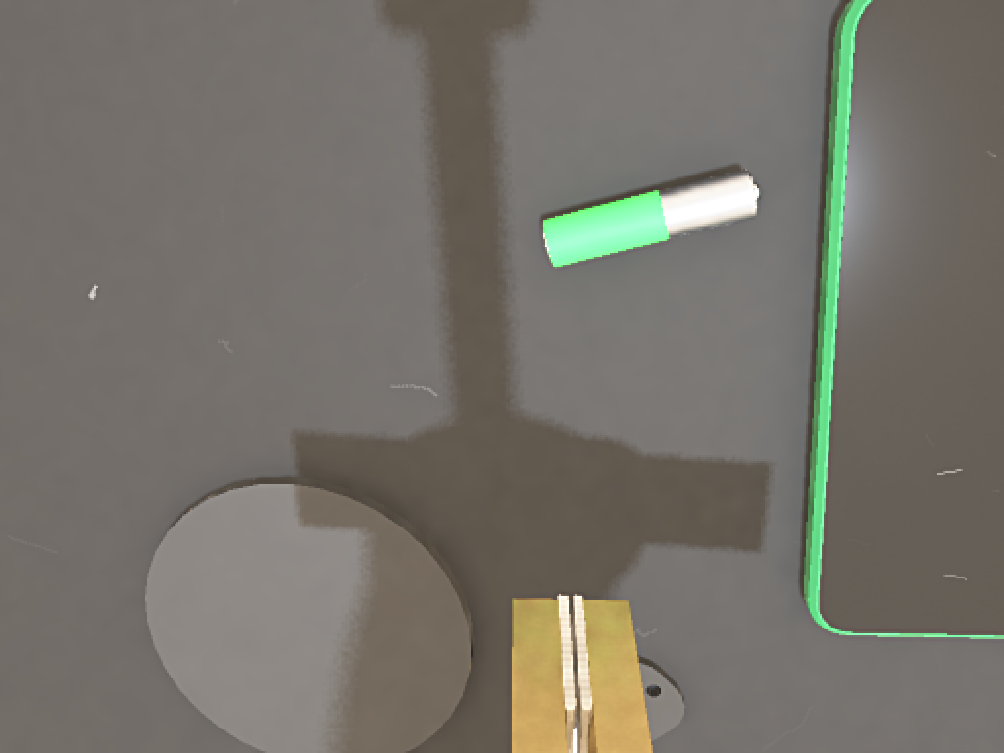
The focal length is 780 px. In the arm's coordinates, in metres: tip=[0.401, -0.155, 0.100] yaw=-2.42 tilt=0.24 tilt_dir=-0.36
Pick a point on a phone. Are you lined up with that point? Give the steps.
Phone: pixel (910, 328)
Going straight down, the gripper lands at: (581, 477)
Error right in the picture ≈ 0.068 m
Error up in the picture ≈ 0.044 m
Picture right, in the arm's axes = (cos(yaw), sin(yaw)) = (cos(-2.42), sin(-2.42)) = (-0.751, -0.661)
Picture up, in the arm's axes = (-sin(yaw), cos(yaw)) = (0.661, -0.751)
Move = error right * picture right + error up * picture up = 0.068 * (-0.751, -0.661) + 0.044 * (0.661, -0.751) = (-0.022, -0.078) m
Goal = tip + move = (0.401, -0.155) + (-0.022, -0.078) = (0.379, -0.233) m
Length of the move = sqrt((-0.022)^2 + (-0.078)^2) = 0.081 m
Lined up (within 0.02 m)? 0.081 >= 0.02, so no
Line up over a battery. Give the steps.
Battery: pixel (652, 216)
Going straight down, the gripper lands at: (581, 477)
Error right in the picture ≈ 0.013 m
Error up in the picture ≈ 0.067 m
Picture right, in the arm's axes = (cos(yaw), sin(yaw)) = (cos(-2.42), sin(-2.42)) = (-0.751, -0.661)
Picture up, in the arm's axes = (-sin(yaw), cos(yaw)) = (0.661, -0.751)
Move = error right * picture right + error up * picture up = 0.013 * (-0.751, -0.661) + 0.067 * (0.661, -0.751) = (0.035, -0.059) m
Goal = tip + move = (0.401, -0.155) + (0.035, -0.059) = (0.436, -0.214) m
Length of the move = sqrt(0.035^2 + (-0.059)^2) = 0.069 m
Already lined up (within 0.02 m)? 0.069 >= 0.02, so no
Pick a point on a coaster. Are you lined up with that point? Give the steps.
Coaster: pixel (308, 618)
Going straight down, the gripper lands at: (581, 477)
Error right in the picture ≈ -0.074 m
Error up in the picture ≈ -0.047 m
Picture right, in the arm's axes = (cos(yaw), sin(yaw)) = (cos(-2.42), sin(-2.42)) = (-0.751, -0.661)
Picture up, in the arm's axes = (-sin(yaw), cos(yaw)) = (0.661, -0.751)
Move = error right * picture right + error up * picture up = -0.074 * (-0.751, -0.661) + (-0.047) * (0.661, -0.751) = (0.025, 0.084) m
Goal = tip + move = (0.401, -0.155) + (0.025, 0.084) = (0.426, -0.071) m
Length of the move = sqrt(0.025^2 + 0.084^2) = 0.088 m
Lined up (within 0.02 m)? 0.088 >= 0.02, so no
